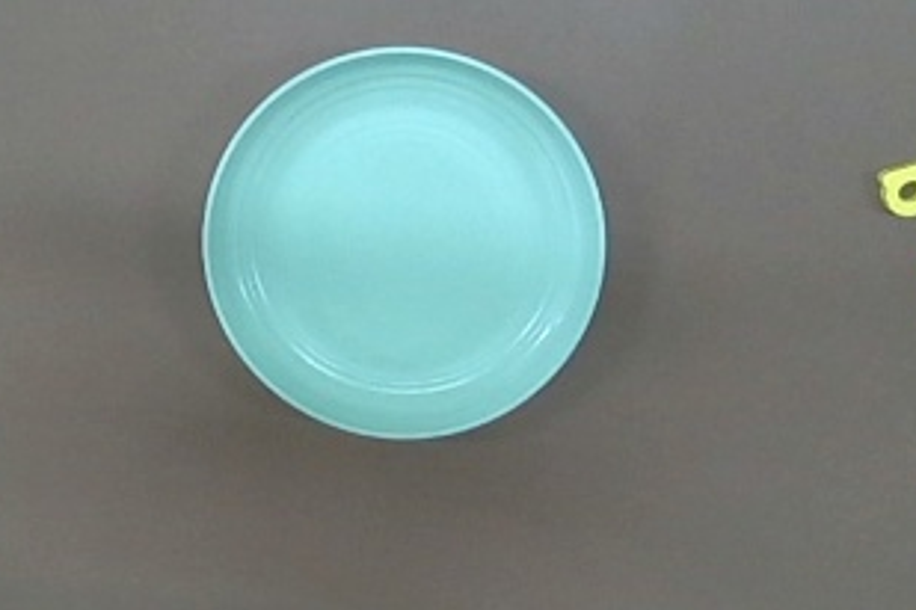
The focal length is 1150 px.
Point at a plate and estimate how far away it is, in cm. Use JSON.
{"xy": [407, 229], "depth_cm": 58.5}
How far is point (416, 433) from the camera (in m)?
0.591
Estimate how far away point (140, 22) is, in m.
0.572
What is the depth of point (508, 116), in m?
0.560
